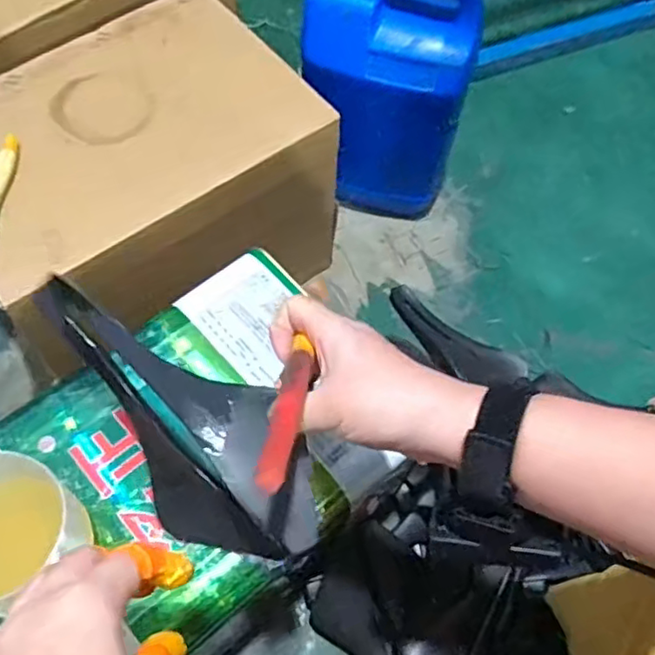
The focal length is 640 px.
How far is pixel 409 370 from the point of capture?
33.8 centimetres

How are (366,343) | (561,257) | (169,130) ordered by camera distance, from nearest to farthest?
(366,343) → (169,130) → (561,257)

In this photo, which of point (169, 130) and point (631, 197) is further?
point (631, 197)

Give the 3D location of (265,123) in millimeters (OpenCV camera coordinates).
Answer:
(-59, -191, 630)

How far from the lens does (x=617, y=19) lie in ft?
3.54

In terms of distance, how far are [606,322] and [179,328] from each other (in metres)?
0.57

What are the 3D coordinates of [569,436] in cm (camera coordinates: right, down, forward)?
(11.4, 5.2, 30.0)

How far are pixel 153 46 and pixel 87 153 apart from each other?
144 mm

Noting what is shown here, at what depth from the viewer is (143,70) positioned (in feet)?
2.12

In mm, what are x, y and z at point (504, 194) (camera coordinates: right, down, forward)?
(245, -181, 914)

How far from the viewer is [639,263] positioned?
0.88 metres

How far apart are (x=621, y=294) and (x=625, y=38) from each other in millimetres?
449

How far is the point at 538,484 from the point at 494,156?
72.4 centimetres

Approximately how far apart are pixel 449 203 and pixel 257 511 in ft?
2.13

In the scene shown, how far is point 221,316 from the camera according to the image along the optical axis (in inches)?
20.98

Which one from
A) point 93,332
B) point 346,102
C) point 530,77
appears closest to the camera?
point 93,332

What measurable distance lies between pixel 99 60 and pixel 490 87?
0.56 meters

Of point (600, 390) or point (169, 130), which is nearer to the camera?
point (169, 130)

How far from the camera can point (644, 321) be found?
2.778 ft

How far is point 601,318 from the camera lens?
839 millimetres

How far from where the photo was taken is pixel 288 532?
1.187 ft

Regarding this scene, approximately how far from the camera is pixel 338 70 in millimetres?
713

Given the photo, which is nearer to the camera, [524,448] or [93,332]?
[524,448]
